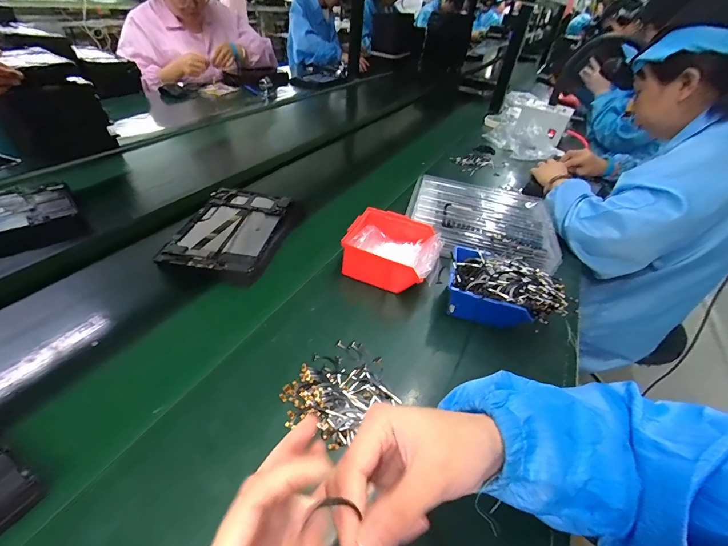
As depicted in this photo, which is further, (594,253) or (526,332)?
(594,253)

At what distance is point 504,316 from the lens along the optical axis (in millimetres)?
463

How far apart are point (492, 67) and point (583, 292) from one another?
7.629 ft

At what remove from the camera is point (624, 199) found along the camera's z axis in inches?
22.79

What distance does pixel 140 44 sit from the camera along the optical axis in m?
1.122

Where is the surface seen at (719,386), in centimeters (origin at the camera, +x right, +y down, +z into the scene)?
(121.2, 38.7, 116.1)

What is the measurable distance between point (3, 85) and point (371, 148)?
1.270 m

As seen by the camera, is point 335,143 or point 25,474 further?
point 335,143

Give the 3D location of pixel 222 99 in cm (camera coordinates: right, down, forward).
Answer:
(-51.9, -63.8, 124.8)

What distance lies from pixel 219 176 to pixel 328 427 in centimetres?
143.4

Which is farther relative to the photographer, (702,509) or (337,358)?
(337,358)

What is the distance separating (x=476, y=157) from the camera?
3.033ft

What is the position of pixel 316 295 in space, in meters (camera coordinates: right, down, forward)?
(-0.074, 0.035, 0.535)

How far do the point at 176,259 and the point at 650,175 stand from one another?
761mm

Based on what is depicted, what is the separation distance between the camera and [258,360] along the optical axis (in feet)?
1.348

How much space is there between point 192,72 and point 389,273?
1096 mm

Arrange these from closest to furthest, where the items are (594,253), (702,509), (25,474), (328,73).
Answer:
1. (702,509)
2. (25,474)
3. (594,253)
4. (328,73)

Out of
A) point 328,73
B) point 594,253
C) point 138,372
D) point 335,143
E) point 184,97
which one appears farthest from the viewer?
point 335,143

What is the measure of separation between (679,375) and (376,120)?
155.7 cm

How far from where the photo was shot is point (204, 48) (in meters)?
1.215

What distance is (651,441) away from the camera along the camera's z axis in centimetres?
26.6

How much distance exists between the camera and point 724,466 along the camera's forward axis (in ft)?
0.747

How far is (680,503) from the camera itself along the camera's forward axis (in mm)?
242
